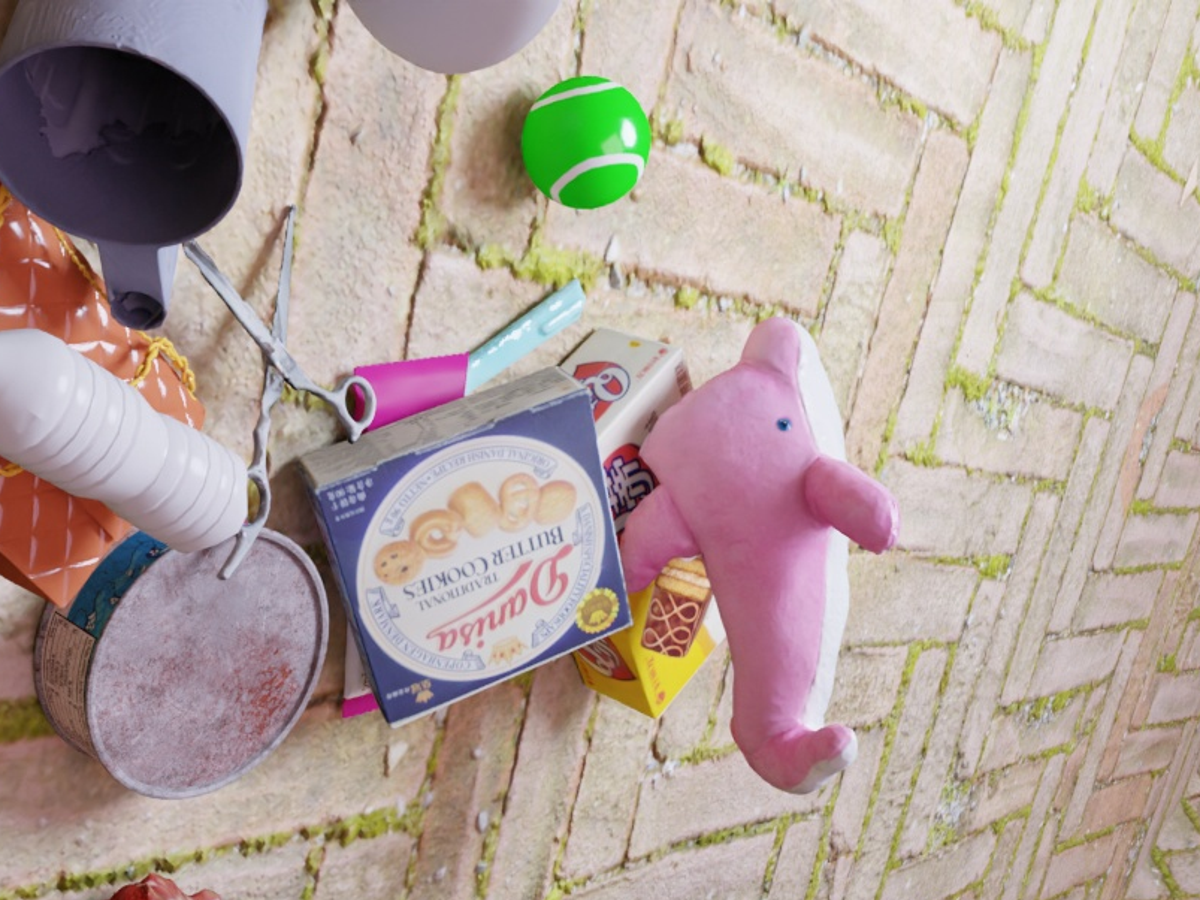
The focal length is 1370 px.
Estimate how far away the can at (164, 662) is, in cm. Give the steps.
Opposite edges: (34, 662), (323, 662)
True span across the view ≈ 13.1 cm
Apparent span = 323 − 34 = 289 px
Distance = focal length × true span ÷ apparent span = 1370 × 13.1 ÷ 289 = 62.1 cm
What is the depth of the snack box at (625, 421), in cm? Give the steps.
Opposite edges: (635, 336), (652, 718)
True span across the view ≈ 23.4 cm
Apparent span = √((652 − 635)² + (718 − 336)²) = 382 px
Distance = focal length × true span ÷ apparent span = 1370 × 23.4 ÷ 382 = 83.9 cm
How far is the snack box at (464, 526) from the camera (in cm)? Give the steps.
Opposite edges: (340, 592), (608, 499)
True span across the view ≈ 14.4 cm
Apparent span = √((608 − 340)² + (592 − 499)²) = 284 px
Distance = focal length × true span ÷ apparent span = 1370 × 14.4 ÷ 284 = 69.5 cm
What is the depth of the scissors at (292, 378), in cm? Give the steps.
Opposite edges: (193, 240), (228, 579)
True span across the view ≈ 15.0 cm
Apparent span = √((228 − 193)² + (579 − 240)²) = 341 px
Distance = focal length × true span ÷ apparent span = 1370 × 15.0 ÷ 341 = 60.3 cm
